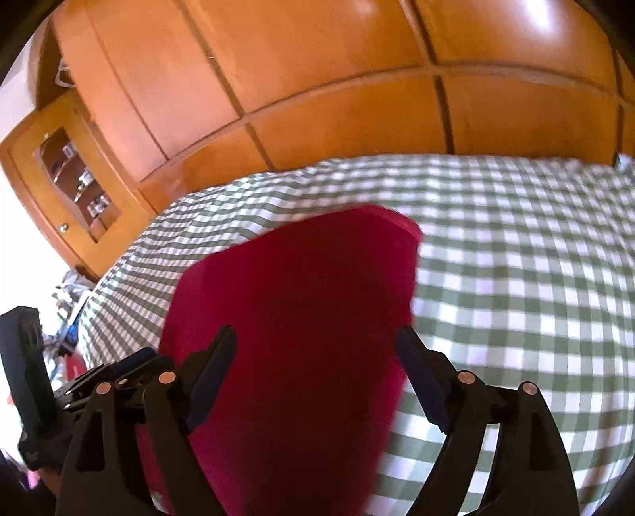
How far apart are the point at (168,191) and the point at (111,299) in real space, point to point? 49.5 cm.
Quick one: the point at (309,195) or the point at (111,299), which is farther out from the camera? The point at (111,299).
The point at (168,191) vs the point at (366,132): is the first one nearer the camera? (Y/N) N.
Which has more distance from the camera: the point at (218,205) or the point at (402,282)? The point at (218,205).
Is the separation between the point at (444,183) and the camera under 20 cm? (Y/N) N.
